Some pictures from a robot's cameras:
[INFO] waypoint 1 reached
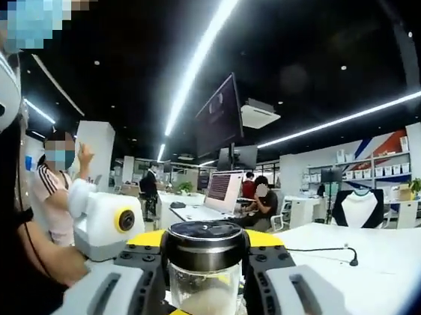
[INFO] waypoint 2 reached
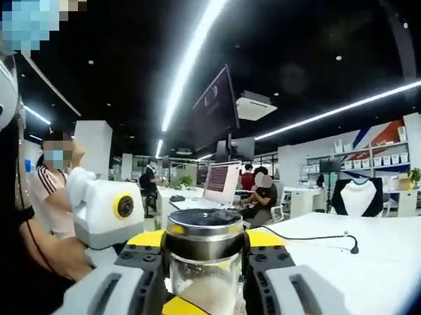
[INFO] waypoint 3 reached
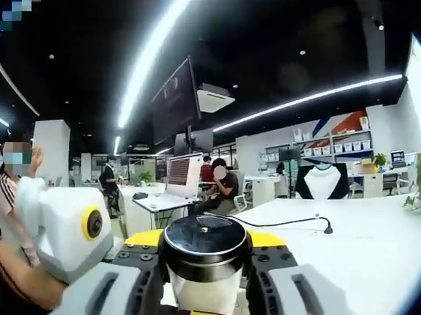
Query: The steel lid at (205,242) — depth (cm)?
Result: 8 cm.
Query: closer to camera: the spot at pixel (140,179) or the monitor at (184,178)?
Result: The monitor at (184,178).
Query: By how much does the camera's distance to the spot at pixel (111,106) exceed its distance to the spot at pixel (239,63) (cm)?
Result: 85 cm.
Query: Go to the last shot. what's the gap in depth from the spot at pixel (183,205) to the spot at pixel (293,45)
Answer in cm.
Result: 99 cm.
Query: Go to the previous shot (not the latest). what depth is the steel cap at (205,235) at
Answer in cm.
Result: 9 cm.
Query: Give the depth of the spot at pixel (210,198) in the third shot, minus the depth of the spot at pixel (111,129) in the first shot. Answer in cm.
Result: -230 cm.
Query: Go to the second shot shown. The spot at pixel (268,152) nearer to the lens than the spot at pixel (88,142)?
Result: Nope.
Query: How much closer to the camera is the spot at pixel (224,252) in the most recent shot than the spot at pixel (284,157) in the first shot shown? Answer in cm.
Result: 556 cm.
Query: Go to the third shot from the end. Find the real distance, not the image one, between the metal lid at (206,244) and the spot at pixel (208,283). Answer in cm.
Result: 3 cm.
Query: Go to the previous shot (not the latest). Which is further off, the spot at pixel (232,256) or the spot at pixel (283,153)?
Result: The spot at pixel (283,153).
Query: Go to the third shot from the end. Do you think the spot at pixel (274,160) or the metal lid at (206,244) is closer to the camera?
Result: The metal lid at (206,244).
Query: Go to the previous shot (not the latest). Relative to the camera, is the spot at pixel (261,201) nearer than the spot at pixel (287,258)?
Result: Nope.
